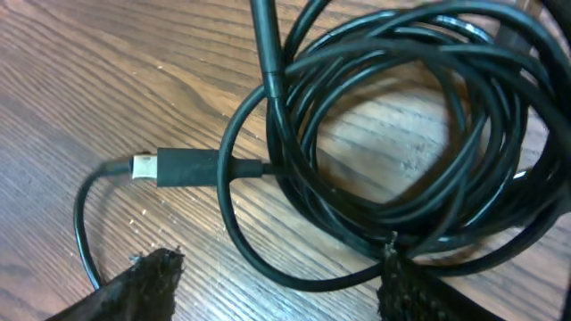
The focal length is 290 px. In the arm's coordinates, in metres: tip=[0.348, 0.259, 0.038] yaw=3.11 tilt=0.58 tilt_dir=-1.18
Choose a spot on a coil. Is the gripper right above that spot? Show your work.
Coil: pixel (393, 134)
Where the gripper would land: (309, 240)
Gap right in the image ≈ 0.040 m
Gap up in the image ≈ 0.050 m
Image right, in the arm's axes = (cos(yaw), sin(yaw)) = (cos(3.11), sin(3.11)) = (-1.000, 0.032)
Image up, in the arm's axes = (-sin(yaw), cos(yaw)) = (-0.032, -1.000)
Move = gap right × image right + gap up × image up = 0.040 × (-1.000, 0.032) + 0.050 × (-0.032, -1.000) = (-0.042, -0.049) m
New position = tip + move = (0.348, 0.259) + (-0.042, -0.049) = (0.306, 0.210) m
Length of the move = √((-0.042)² + (-0.049)²) = 0.065 m
Lined up (within 0.02 m)? 0.065 ≥ 0.02, so no
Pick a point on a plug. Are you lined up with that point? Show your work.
Plug: pixel (183, 167)
Where the gripper would land: (309, 240)
Gap right in the image ≈ -0.027 m
Gap up in the image ≈ 0.031 m
Image right, in the arm's axes = (cos(yaw), sin(yaw)) = (cos(3.11), sin(3.11)) = (-1.000, 0.032)
Image up, in the arm's axes = (-sin(yaw), cos(yaw)) = (-0.032, -1.000)
Move = gap right × image right + gap up × image up = -0.027 × (-1.000, 0.032) + 0.031 × (-0.032, -1.000) = (0.026, -0.032) m
New position = tip + move = (0.348, 0.259) + (0.026, -0.032) = (0.374, 0.227) m
Length of the move = √(0.026² + (-0.032)²) = 0.041 m
Lined up (within 0.02 m)? 0.041 ≥ 0.02, so no
